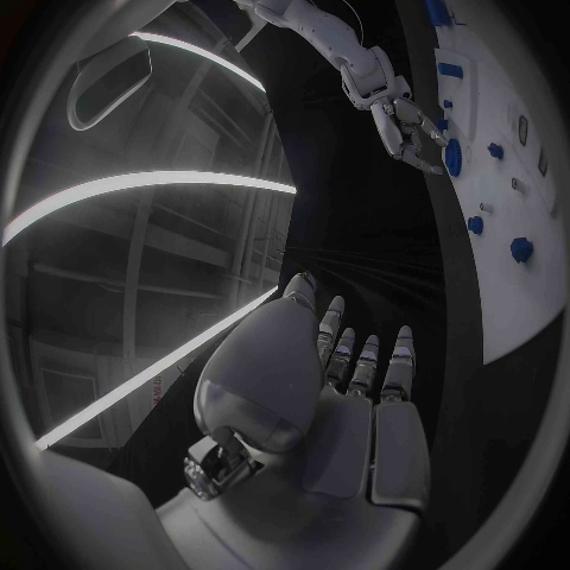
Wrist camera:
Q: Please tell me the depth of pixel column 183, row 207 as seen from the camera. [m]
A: 1.92 m
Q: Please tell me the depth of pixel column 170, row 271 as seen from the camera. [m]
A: 1.92 m
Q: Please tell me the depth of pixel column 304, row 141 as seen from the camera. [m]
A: 1.24 m
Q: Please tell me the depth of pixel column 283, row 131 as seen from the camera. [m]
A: 1.31 m
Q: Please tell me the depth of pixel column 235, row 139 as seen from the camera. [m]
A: 2.31 m
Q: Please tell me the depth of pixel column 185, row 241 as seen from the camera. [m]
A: 1.86 m
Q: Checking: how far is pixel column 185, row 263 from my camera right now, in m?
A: 2.08 m
